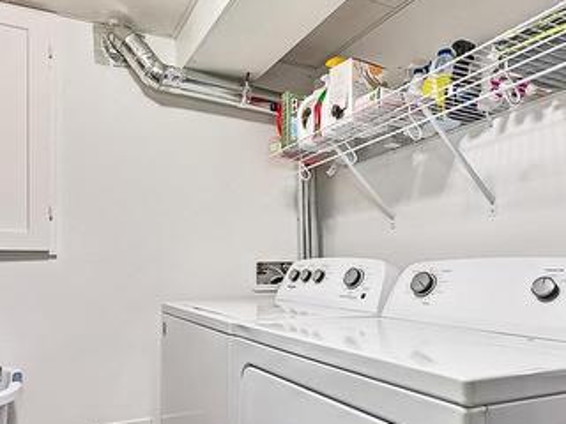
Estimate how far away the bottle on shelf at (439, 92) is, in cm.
144.1
